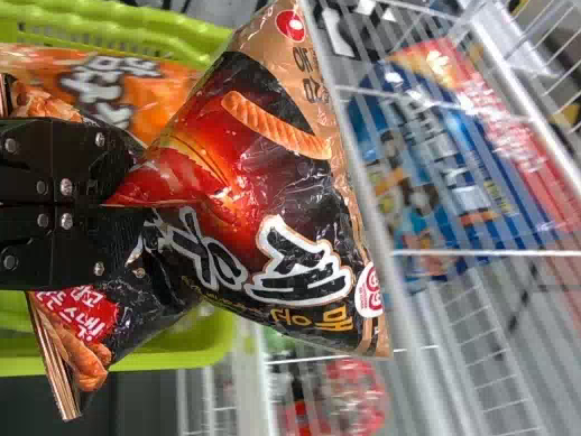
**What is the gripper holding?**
a black and red snack bag

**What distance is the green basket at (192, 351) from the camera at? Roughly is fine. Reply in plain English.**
Roughly 0.39m.

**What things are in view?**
black gripper, snack bags, green basket, white wire racks

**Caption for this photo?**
A wrist-camera view of a black gripper at work among snack bags, a basket and wire racks.

